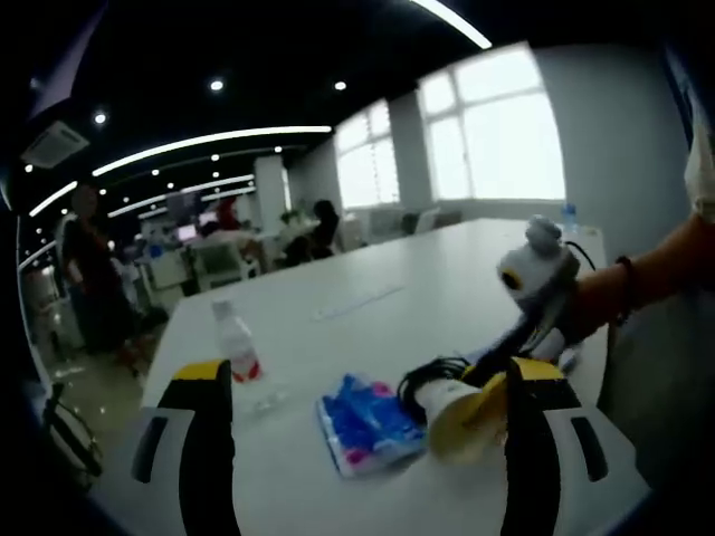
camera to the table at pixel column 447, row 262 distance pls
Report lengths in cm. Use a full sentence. In this image, the depth of the table at pixel column 447, row 262 is roughly 86.3 centimeters.
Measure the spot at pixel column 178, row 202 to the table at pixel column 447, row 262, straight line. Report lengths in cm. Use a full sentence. distance from the spot at pixel column 178, row 202 to the table at pixel column 447, row 262 is roughly 314.7 centimeters
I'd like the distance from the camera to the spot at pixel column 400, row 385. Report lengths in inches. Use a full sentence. The camera is separated from the spot at pixel column 400, row 385 by 11.6 inches.
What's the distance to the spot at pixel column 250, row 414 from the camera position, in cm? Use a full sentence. The distance between the lens and the spot at pixel column 250, row 414 is 26.1 centimeters.
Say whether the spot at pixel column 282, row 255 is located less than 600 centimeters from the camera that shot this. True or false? True
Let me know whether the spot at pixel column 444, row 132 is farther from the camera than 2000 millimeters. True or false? True
